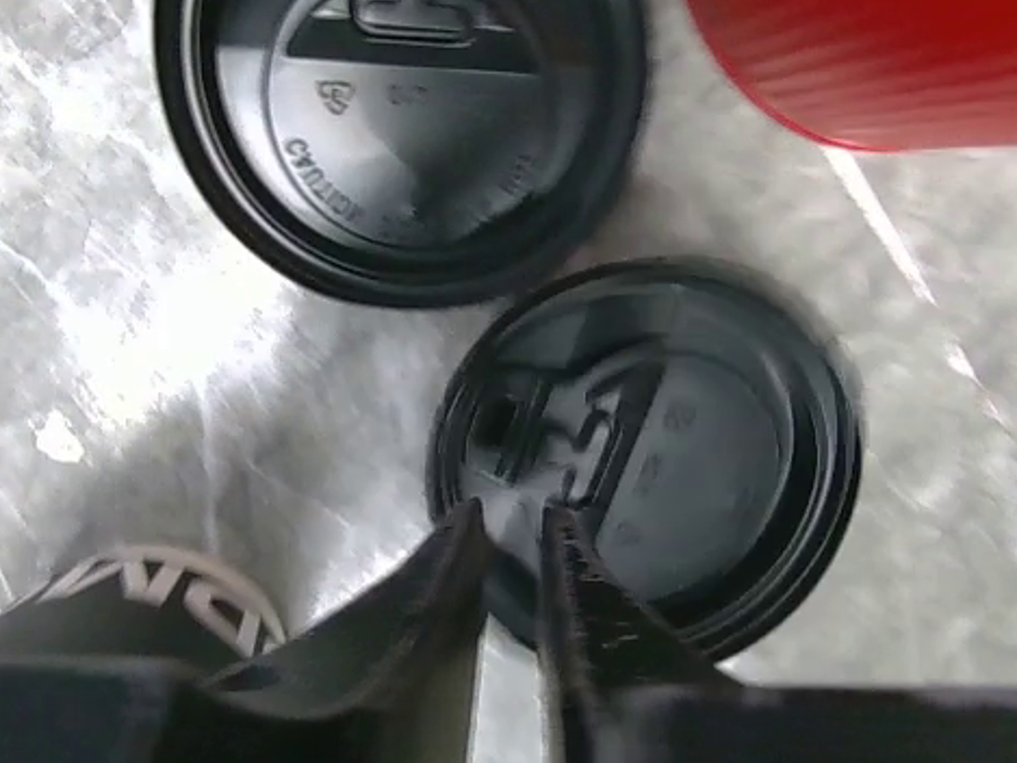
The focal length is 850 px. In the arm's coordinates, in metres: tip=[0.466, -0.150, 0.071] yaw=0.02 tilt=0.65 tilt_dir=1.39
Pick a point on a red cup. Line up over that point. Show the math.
Red cup: at (883, 22)
Where the gripper would land: (495, 464)
Offset right in the image ~ 0.056 m
Offset up in the image ~ 0.082 m
Image right, in the arm's axes = (cos(yaw), sin(yaw)) = (cos(0.02), sin(0.02)) = (1.000, 0.020)
Image up, in the arm's axes = (-sin(yaw), cos(yaw)) = (-0.020, 1.000)
Move = offset right * image right + offset up * image up = 0.056 * (1.000, 0.020) + 0.082 * (-0.020, 1.000) = (0.054, 0.083) m
Target = tip + move = (0.466, -0.150) + (0.054, 0.083) = (0.520, -0.067) m
Length of the move = sqrt(0.054**2 + 0.083**2) = 0.099 m
Already lined up (within 0.02 m)? 0.099 >= 0.02, so no
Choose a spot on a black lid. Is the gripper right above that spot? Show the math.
Black lid: at (402, 81)
Where the gripper would land: (495, 464)
Offset right in the image ~ -0.017 m
Offset up in the image ~ 0.077 m
Image right, in the arm's axes = (cos(yaw), sin(yaw)) = (cos(0.02), sin(0.02)) = (1.000, 0.020)
Image up, in the arm's axes = (-sin(yaw), cos(yaw)) = (-0.020, 1.000)
Move = offset right * image right + offset up * image up = -0.017 * (1.000, 0.020) + 0.077 * (-0.020, 1.000) = (-0.019, 0.077) m
Target = tip + move = (0.466, -0.150) + (-0.019, 0.077) = (0.447, -0.073) m
Length of the move = sqrt((-0.019)**2 + 0.077**2) = 0.079 m
Lined up (within 0.02 m)? 0.079 >= 0.02, so no
